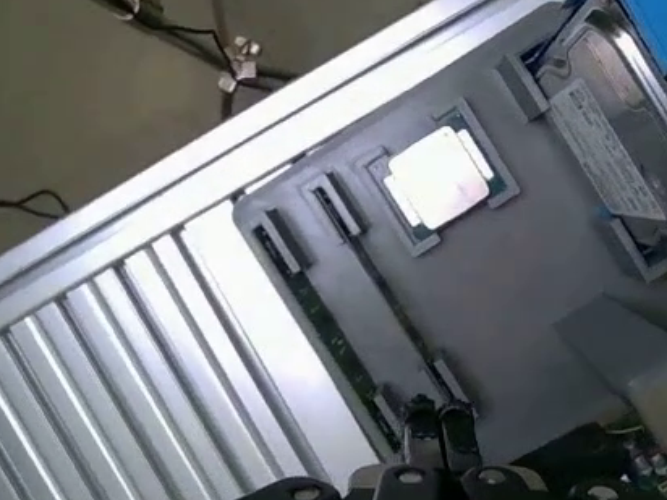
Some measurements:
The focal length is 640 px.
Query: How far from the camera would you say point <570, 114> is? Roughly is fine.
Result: 26 cm.
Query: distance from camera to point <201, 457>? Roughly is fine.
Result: 36 cm.
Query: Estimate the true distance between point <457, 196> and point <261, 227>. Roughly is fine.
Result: 10 cm.
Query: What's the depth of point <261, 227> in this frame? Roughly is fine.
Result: 32 cm.
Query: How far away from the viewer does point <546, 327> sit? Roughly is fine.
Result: 32 cm.
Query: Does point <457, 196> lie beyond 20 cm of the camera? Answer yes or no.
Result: Yes.
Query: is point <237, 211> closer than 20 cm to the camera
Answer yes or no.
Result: No.
